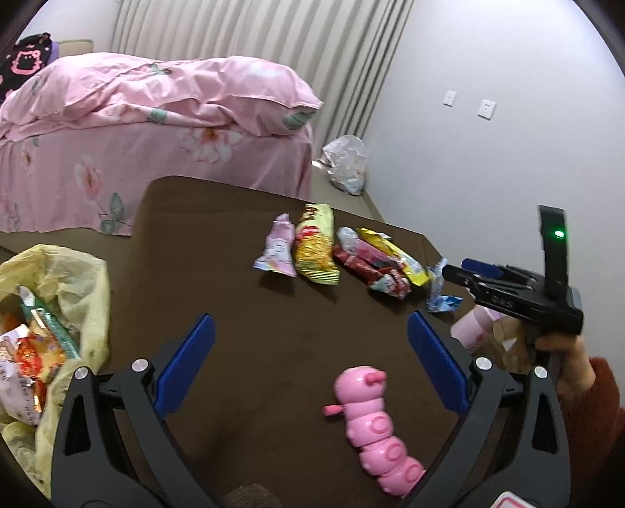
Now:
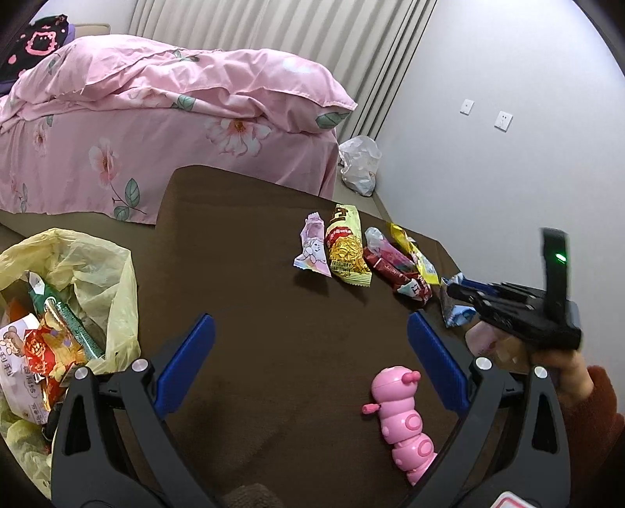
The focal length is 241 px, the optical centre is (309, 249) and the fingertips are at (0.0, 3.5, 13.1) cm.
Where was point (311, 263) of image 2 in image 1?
[273, 264]
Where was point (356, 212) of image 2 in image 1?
[329, 211]
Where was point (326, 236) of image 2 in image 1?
[295, 236]
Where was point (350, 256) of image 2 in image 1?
[316, 255]
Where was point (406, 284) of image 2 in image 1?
[379, 280]
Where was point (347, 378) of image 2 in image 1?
[312, 378]
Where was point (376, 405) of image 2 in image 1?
[339, 406]
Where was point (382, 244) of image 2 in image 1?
[357, 243]
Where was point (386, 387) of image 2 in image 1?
[348, 388]
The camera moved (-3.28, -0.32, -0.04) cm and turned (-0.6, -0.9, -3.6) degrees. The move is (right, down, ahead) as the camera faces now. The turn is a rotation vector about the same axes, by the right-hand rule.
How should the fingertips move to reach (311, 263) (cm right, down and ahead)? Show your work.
Match in image 1: (273, 264)
Lens distortion: small
Corrected for the turn = (273, 264) rotated by (0.6, 0.9, 3.6) degrees = (276, 259)
Disparity in x = 276 - 311 = -35 px
Pixels from centre = 276 - 309 = -33 px
Depth = (focal length * move right - pixels from centre * move ahead) / disparity = (241 * (-3.28) - (-33) * (-0.04)) / (-35) = (-790.48 - 1.32) / (-35) = -791.8 / (-35) = 22.6 cm
Right of the camera = (x - centre x) * depth / focal length = (311 - 309) * 22.6 / 241 = 0.2 cm
Down from the camera = (y - centre y) * depth / focal length = (263 - 249) * 22.6 / 241 = 1.3 cm
From the fingertips = (right, down, depth) - fingertips = (0.2, 1.3, 22.6) - (0.0, 3.5, 13.1) = (0.2, -2.2, 9.5) cm
Between the fingers? no
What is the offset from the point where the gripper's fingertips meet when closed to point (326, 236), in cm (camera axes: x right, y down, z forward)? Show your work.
Match in image 1: (295, 236)
Lens distortion: small
Corrected for the turn = (295, 236) rotated by (0.6, 0.9, 3.6) degrees = (300, 233)
Disparity in x = 300 - 326 = -26 px
Pixels from centre = 300 - 309 = -9 px
Depth = (focal length * move right - pixels from centre * move ahead) / disparity = (241 * (-3.28) - (-9) * (-0.04)) / (-26) = (-790.48 - 0.36) / (-26) = -790.84 / (-26) = 30.4 cm
Right of the camera = (x - centre x) * depth / focal length = (326 - 309) * 30.4 / 241 = 2.1 cm
Down from the camera = (y - centre y) * depth / focal length = (236 - 249) * 30.4 / 241 = -1.6 cm
From the fingertips = (right, down, depth) - fingertips = (2.1, -1.6, 30.4) - (0.0, 3.5, 13.1) = (2.1, -5.1, 17.3) cm
Between the fingers? no
